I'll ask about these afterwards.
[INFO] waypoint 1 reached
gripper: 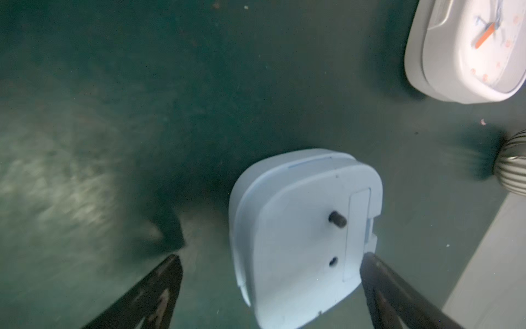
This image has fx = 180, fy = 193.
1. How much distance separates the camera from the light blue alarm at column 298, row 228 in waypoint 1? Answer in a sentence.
The depth is 9.1 centimetres.
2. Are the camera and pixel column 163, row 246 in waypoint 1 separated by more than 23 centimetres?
no
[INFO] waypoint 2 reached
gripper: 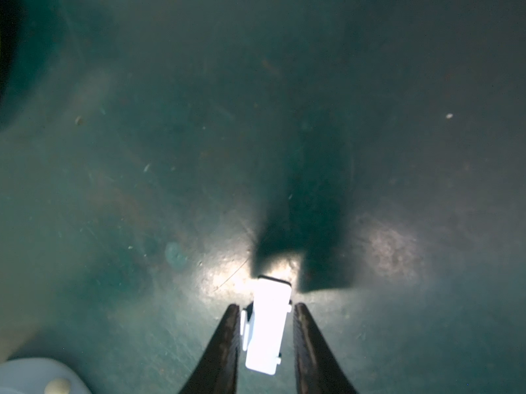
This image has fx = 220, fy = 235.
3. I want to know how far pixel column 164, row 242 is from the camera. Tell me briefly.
Somewhere near 11.8 centimetres.
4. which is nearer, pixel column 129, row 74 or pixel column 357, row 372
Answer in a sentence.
Pixel column 129, row 74 is closer to the camera.
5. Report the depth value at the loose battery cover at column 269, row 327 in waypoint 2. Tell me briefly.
About 11.5 centimetres from the camera.
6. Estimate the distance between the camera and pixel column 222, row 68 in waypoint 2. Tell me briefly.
Looks like 8.7 centimetres.
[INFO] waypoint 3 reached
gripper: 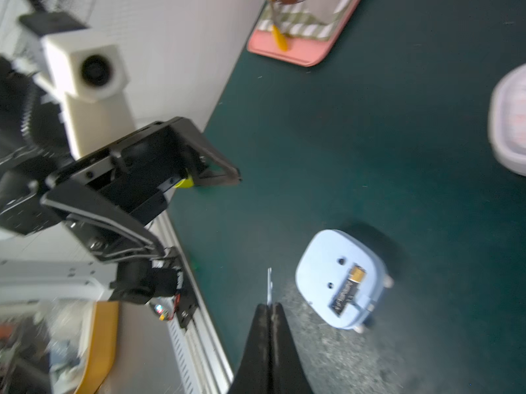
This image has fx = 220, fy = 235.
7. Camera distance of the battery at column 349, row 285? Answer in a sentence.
It's 24.8 centimetres away.
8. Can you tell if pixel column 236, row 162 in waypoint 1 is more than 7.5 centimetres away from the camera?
yes
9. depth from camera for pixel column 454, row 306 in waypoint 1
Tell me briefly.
Close to 39.1 centimetres.
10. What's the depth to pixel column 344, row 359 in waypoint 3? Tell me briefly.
26.5 centimetres or so.
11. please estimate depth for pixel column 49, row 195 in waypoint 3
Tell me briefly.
Around 15.8 centimetres.
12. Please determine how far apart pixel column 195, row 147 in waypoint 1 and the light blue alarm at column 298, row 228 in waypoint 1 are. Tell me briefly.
Roughly 6.7 centimetres in a straight line.
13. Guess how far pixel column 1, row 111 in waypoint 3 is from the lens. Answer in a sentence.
That's 18.2 centimetres.
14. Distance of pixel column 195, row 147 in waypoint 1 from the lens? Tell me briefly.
Maybe 10.0 centimetres.
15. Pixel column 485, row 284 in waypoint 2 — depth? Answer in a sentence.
The camera is 9.4 centimetres from pixel column 485, row 284 in waypoint 2.
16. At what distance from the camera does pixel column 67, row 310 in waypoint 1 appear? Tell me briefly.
Maybe 9.2 centimetres.
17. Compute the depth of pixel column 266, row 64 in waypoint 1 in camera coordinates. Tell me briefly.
About 10.7 centimetres from the camera.
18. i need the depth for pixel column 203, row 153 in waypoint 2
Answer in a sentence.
I'd estimate 9.9 centimetres.
